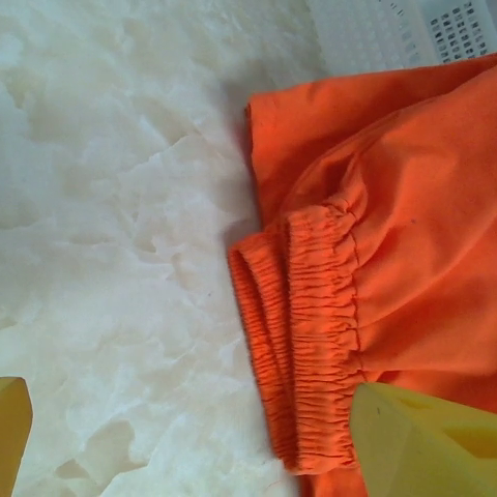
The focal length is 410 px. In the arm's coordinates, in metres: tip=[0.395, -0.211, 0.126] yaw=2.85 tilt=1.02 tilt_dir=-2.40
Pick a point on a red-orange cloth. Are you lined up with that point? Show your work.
Red-orange cloth: pixel (382, 273)
Where the gripper would land, going straight down: (24, 402)
Gap right in the picture ≈ 0.173 m
Gap up in the picture ≈ 0.074 m
Picture right, in the arm's axes = (cos(yaw), sin(yaw)) = (cos(2.85), sin(2.85)) = (-0.958, 0.287)
Picture up, in the arm's axes = (-sin(yaw), cos(yaw)) = (-0.287, -0.958)
Move = gap right × picture right + gap up × picture up = 0.173 × (-0.958, 0.287) + 0.074 × (-0.287, -0.958) = (-0.187, -0.021) m
Goal = tip + move = (0.395, -0.211) + (-0.187, -0.021) = (0.208, -0.232) m
Distance to move = √((-0.187)² + (-0.021)²) = 0.188 m
Lined up (within 0.02 m)? 0.188 ≥ 0.02, so no
